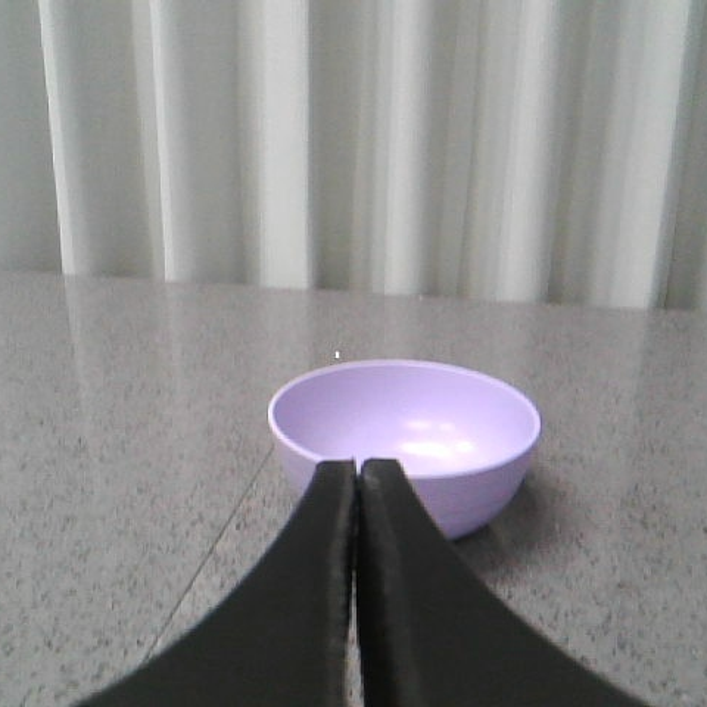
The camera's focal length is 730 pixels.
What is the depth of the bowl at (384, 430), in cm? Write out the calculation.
True size: about 13.1 cm
Opposite edges: (275, 396), (525, 474)
Apparent size = sqrt((525 - 275)^2 + (474 - 396)^2) = 262 px
Distance from the camera = focal length * true size / apparent size = 730 * 13.1 / 262 = 36.5 cm
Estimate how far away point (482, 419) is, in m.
0.40
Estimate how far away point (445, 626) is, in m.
0.07
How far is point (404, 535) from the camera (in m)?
0.09
